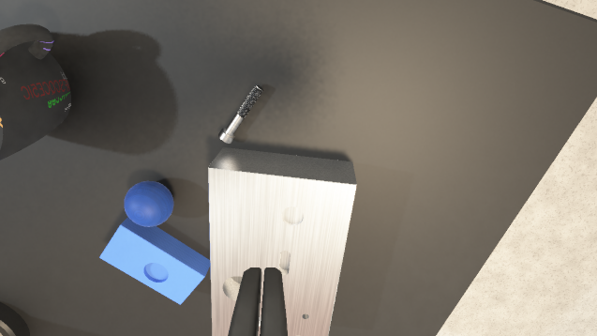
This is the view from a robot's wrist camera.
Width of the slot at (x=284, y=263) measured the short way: 0.8 cm
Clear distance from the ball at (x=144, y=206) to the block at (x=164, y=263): 1.4 cm
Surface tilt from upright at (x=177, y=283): 90°
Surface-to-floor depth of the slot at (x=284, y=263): 0.8 cm
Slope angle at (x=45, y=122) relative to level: 86°
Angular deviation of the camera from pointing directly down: 23°
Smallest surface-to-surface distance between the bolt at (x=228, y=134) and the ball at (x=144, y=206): 6.7 cm
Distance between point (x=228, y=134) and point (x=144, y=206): 8.9 cm
